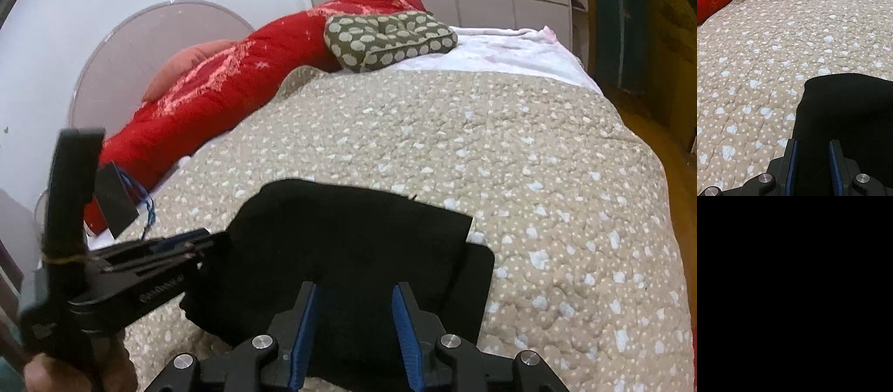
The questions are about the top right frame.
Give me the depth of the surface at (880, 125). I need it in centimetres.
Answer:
Around 13.0 centimetres.
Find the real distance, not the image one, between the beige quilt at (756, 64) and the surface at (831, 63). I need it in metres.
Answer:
They're about 0.111 metres apart.
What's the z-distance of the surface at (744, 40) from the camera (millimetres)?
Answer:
Roughly 313 millimetres from the viewpoint.
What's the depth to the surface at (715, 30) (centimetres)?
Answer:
I'd say 35.7 centimetres.
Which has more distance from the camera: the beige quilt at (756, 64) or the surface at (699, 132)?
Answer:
The beige quilt at (756, 64) sits farther back.
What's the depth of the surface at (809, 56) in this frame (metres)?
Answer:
Estimated at 0.266 metres.
